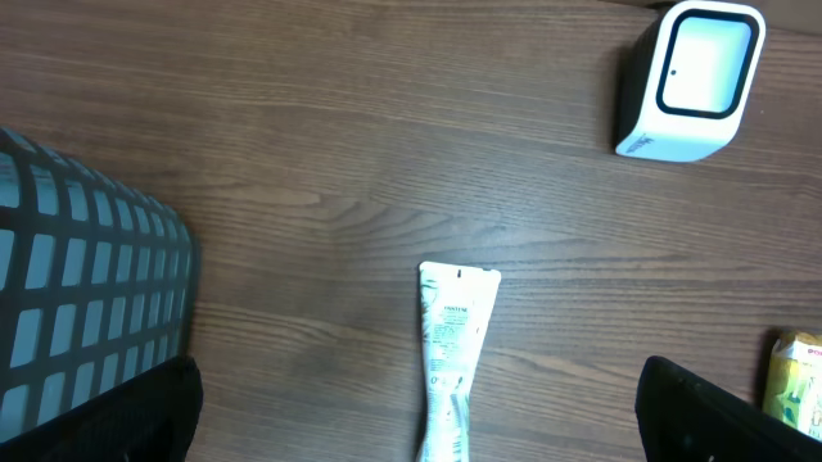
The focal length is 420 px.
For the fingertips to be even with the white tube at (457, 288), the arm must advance 26 cm.
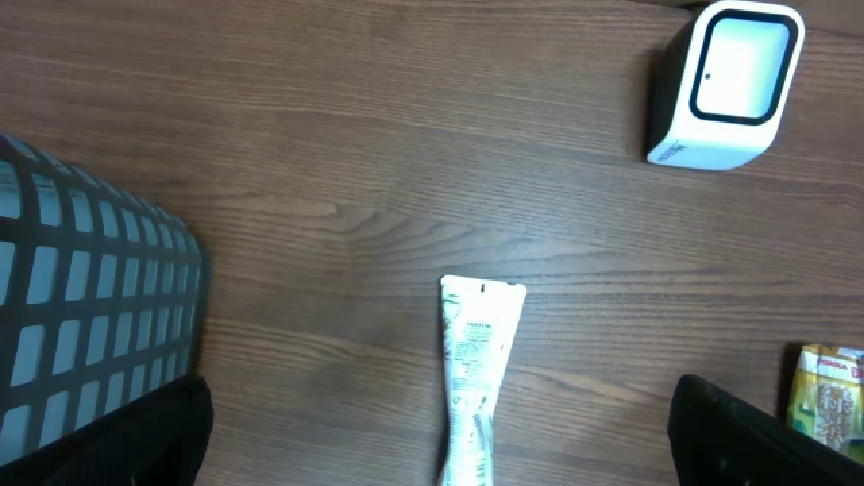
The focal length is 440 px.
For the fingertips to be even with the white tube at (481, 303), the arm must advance 26 cm.
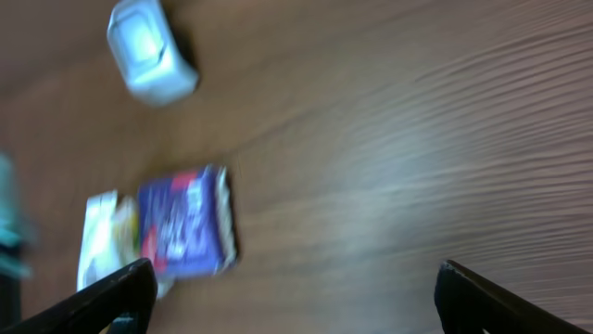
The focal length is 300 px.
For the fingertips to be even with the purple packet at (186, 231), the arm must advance 24 cm.
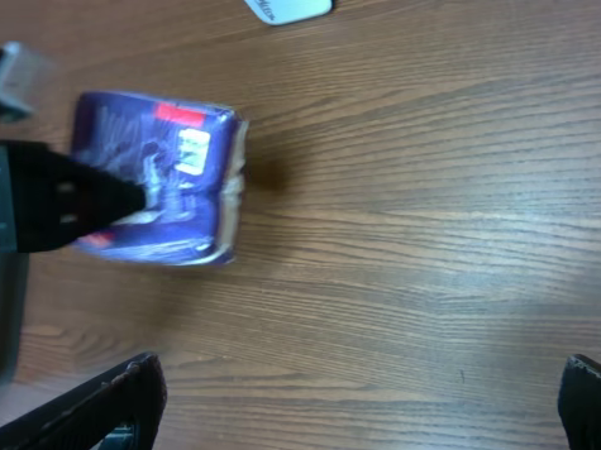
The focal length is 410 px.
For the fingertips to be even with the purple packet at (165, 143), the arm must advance 24 cm.
